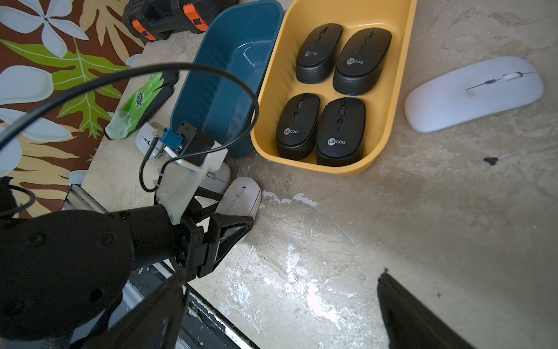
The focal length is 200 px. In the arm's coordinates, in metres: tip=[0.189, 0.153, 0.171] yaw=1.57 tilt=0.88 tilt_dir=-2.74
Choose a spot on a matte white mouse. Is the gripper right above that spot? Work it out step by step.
Matte white mouse: pixel (495, 85)
Going straight down, the gripper lands at: (336, 261)
Error right in the image ≈ 0.172 m
Error up in the image ≈ 0.159 m
Image right, in the arm's axes = (cos(yaw), sin(yaw)) = (cos(1.57), sin(1.57)) = (0.001, 1.000)
Image up, in the arm's axes = (-sin(yaw), cos(yaw)) = (-1.000, 0.001)
Move = error right * image right + error up * image up = 0.172 * (0.001, 1.000) + 0.159 * (-1.000, 0.001) = (-0.159, 0.172) m
New position = tip + move = (0.189, 0.153) + (-0.159, 0.172) = (0.030, 0.325) m
Distance to move = sqrt((-0.159)^2 + 0.172^2) = 0.234 m
Lined up (within 0.02 m)? 0.234 >= 0.02, so no
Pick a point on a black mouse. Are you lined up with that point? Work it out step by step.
Black mouse: pixel (363, 55)
Going straight down, the gripper lands at: (336, 261)
Error right in the image ≈ 0.061 m
Error up in the image ≈ 0.233 m
Image right, in the arm's axes = (cos(yaw), sin(yaw)) = (cos(1.57), sin(1.57)) = (0.001, 1.000)
Image up, in the arm's axes = (-sin(yaw), cos(yaw)) = (-1.000, 0.001)
Move = error right * image right + error up * image up = 0.061 * (0.001, 1.000) + 0.233 * (-1.000, 0.001) = (-0.233, 0.061) m
New position = tip + move = (0.189, 0.153) + (-0.233, 0.061) = (-0.044, 0.214) m
Distance to move = sqrt((-0.233)^2 + 0.061^2) = 0.241 m
Lined up (within 0.02 m)? 0.241 >= 0.02, so no
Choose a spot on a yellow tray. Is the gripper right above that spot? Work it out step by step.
Yellow tray: pixel (390, 15)
Going straight down, the gripper lands at: (336, 261)
Error right in the image ≈ 0.101 m
Error up in the image ≈ 0.290 m
Image right, in the arm's axes = (cos(yaw), sin(yaw)) = (cos(1.57), sin(1.57)) = (0.001, 1.000)
Image up, in the arm's axes = (-sin(yaw), cos(yaw)) = (-1.000, 0.001)
Move = error right * image right + error up * image up = 0.101 * (0.001, 1.000) + 0.290 * (-1.000, 0.001) = (-0.290, 0.101) m
New position = tip + move = (0.189, 0.153) + (-0.290, 0.101) = (-0.101, 0.254) m
Distance to move = sqrt((-0.290)^2 + 0.101^2) = 0.307 m
Lined up (within 0.02 m)? 0.307 >= 0.02, so no
